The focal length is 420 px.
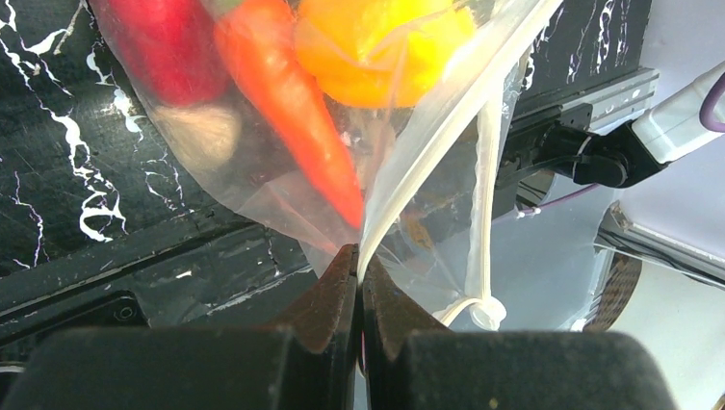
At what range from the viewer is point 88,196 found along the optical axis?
27.0 centimetres

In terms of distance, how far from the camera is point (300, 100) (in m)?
0.21

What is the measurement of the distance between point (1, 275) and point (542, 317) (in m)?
0.81

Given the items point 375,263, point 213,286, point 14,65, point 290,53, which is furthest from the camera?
point 213,286

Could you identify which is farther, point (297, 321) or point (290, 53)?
point (290, 53)

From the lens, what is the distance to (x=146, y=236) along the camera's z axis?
0.30 meters

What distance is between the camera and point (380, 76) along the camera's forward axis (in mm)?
188

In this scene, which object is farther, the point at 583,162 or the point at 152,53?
the point at 583,162

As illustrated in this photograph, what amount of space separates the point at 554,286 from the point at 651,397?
0.83 metres

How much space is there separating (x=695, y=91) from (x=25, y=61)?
1.747 ft

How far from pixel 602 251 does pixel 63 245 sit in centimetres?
90.5

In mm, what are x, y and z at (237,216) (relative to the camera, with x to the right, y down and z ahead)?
(-102, 9, 339)

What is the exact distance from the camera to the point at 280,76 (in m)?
0.20

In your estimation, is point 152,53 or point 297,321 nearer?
point 297,321

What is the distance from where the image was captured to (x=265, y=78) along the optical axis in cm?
20.3

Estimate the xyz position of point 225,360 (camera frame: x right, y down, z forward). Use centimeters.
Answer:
(-1.1, 1.2, 3.2)

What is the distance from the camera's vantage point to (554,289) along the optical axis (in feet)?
2.56

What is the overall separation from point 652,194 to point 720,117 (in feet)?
1.35

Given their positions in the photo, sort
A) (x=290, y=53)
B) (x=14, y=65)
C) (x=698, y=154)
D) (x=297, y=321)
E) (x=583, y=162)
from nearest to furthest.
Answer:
(x=297, y=321) → (x=290, y=53) → (x=14, y=65) → (x=583, y=162) → (x=698, y=154)

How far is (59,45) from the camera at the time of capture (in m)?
0.23

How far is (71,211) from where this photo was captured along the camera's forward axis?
0.878 ft

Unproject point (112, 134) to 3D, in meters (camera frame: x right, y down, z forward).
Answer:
(-0.160, -0.045, 0.264)

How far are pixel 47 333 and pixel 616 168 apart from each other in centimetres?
53.6
